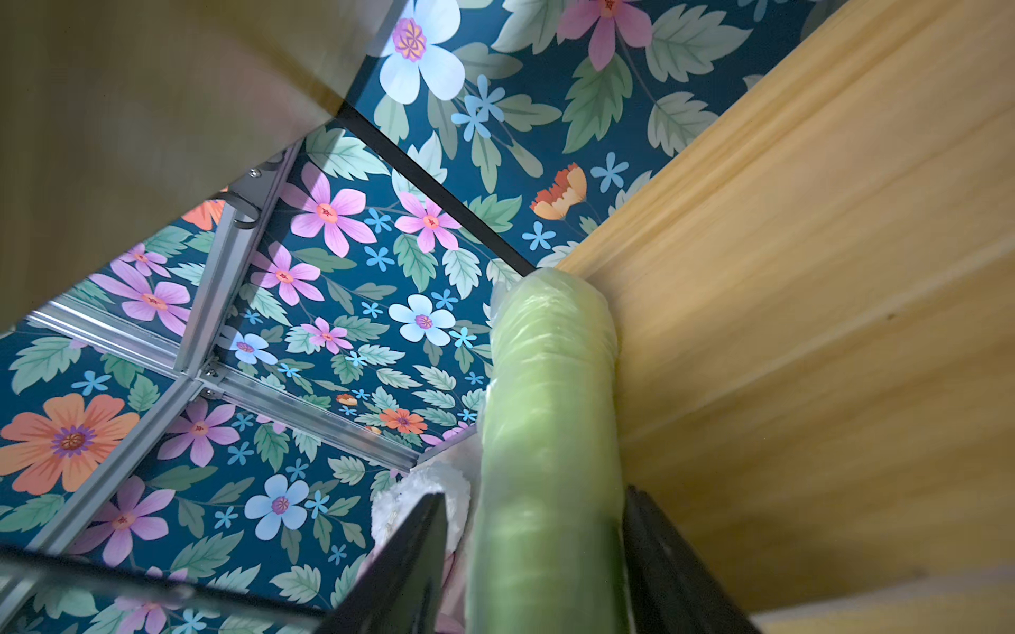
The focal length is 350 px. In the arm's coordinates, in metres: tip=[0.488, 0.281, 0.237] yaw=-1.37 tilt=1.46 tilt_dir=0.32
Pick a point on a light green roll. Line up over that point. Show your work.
Light green roll: at (547, 560)
Going straight down, the gripper lands at: (526, 511)
Offset right in the image ≈ 0.004 m
Offset up in the image ≈ -0.011 m
Image right, in the arm's axes = (cos(yaw), sin(yaw)) = (cos(-1.37), sin(-1.37)) = (0.199, -0.980)
Image up, in the arm's axes = (-sin(yaw), cos(yaw)) = (0.980, 0.199)
Move = offset right · image right + offset up · image up = 0.004 · (0.199, -0.980) + (-0.011) · (0.980, 0.199) = (-0.010, -0.006) m
Target = tip + move = (0.488, 0.281) + (-0.010, -0.006) = (0.478, 0.275) m
Length of the move = √((-0.010)² + (-0.006)²) = 0.012 m
Lined up before the move (within 0.02 m)? 0.012 < 0.02, so yes
